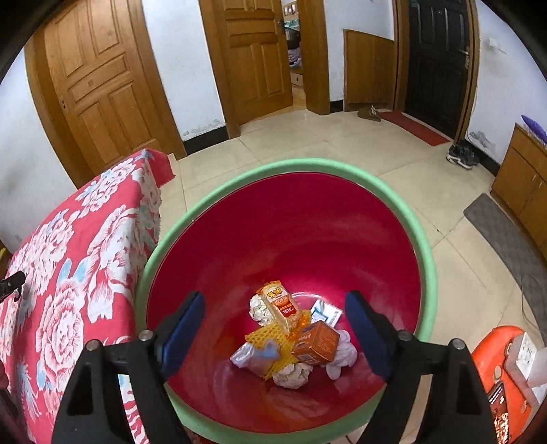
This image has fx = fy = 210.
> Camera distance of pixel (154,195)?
Its depth is about 10.5 inches.
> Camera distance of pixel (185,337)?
Its depth is about 3.3 inches.
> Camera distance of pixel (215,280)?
Its depth is about 10.4 inches.
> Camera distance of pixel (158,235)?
Its depth is about 9.3 inches.
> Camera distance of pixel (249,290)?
Its depth is about 12.7 inches.
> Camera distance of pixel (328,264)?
Its depth is about 11.5 inches.
